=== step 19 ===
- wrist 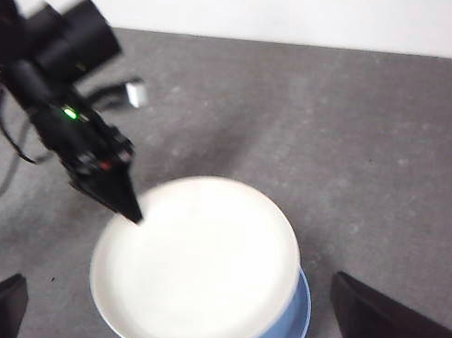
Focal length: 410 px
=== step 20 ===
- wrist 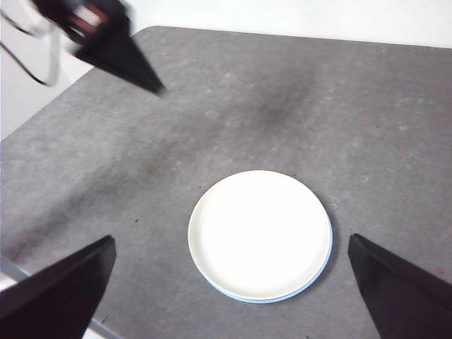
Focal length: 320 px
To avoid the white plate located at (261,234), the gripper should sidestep left.
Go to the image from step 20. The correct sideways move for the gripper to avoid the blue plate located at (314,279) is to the left.
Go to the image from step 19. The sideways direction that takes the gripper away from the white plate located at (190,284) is left.
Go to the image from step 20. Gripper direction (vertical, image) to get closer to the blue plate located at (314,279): down.
